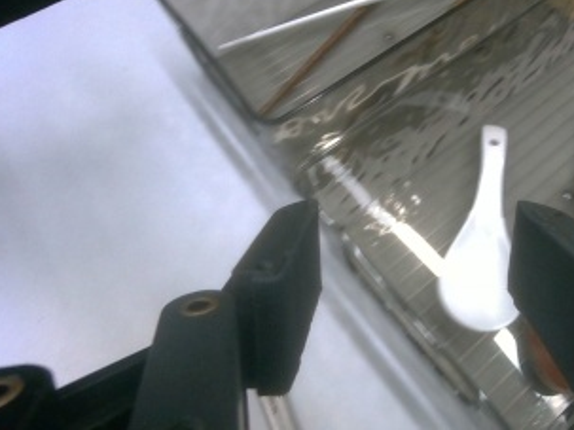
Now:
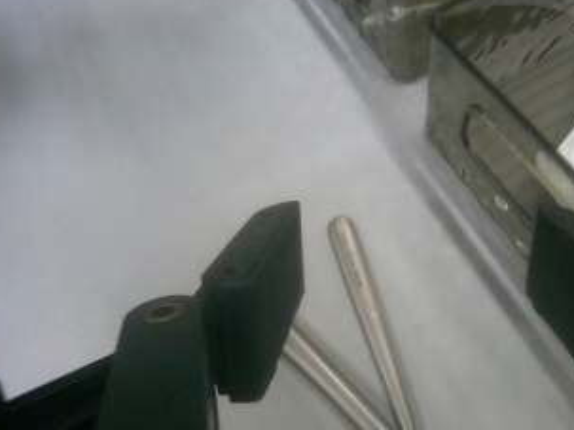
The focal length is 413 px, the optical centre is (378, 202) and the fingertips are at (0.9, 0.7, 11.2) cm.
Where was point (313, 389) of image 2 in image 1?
out of view
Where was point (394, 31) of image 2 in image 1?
[290, 146]
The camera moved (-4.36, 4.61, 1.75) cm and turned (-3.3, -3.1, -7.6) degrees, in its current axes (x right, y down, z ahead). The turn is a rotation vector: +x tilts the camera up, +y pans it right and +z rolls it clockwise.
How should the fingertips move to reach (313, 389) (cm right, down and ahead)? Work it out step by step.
In image 1: out of view, so can't triangulate
Estimated depth ≈ 18.0 cm
Right of the camera = (x - centre x) * depth / focal length = (313 - 378) * 18.0 / 413 = -2.8 cm
Down from the camera = (y - centre y) * depth / focal length = (389 - 202) * 18.0 / 413 = 8.2 cm
Offset = (right, down, depth) - fingertips = (-2.8, 8.2, 18.0) - (0.9, 0.7, 11.2) = (-3.7, 7.5, 6.8) cm
Between the fingers? no
